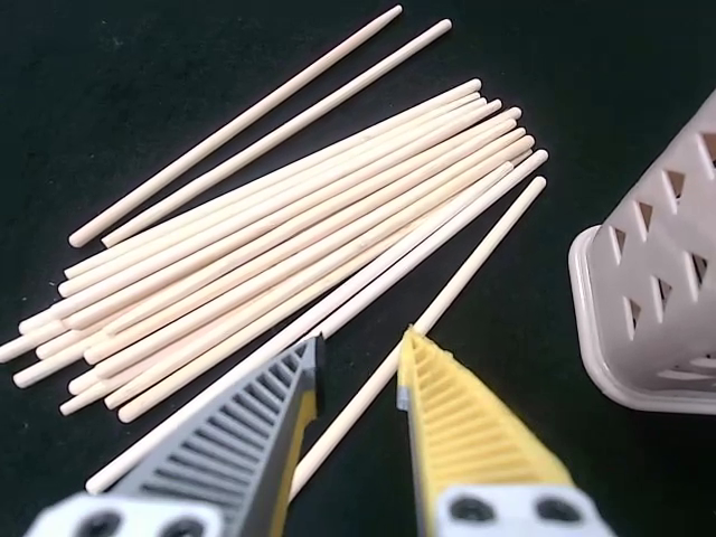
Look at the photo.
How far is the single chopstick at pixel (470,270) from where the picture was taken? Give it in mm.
194
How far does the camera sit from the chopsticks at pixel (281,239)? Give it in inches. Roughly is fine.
8
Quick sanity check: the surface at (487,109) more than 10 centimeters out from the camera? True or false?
true
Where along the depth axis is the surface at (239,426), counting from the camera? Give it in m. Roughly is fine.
0.10
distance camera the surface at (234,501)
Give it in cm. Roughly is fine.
8
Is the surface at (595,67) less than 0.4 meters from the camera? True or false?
true
